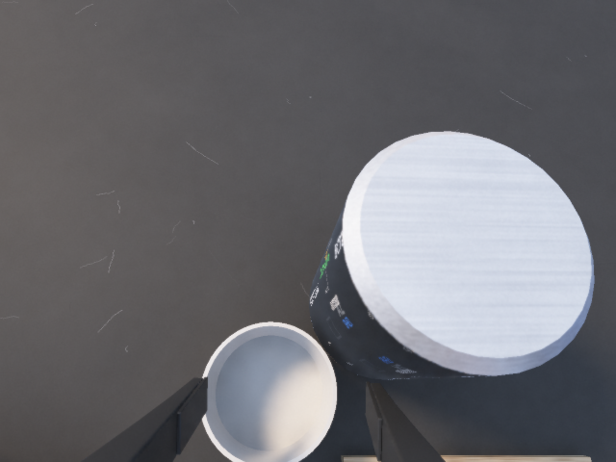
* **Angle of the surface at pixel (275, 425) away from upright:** 90 deg
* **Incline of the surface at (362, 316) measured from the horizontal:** 90 deg
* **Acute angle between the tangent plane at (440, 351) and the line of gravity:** 45 deg
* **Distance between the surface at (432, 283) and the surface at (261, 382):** 12 cm
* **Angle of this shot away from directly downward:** 22 deg
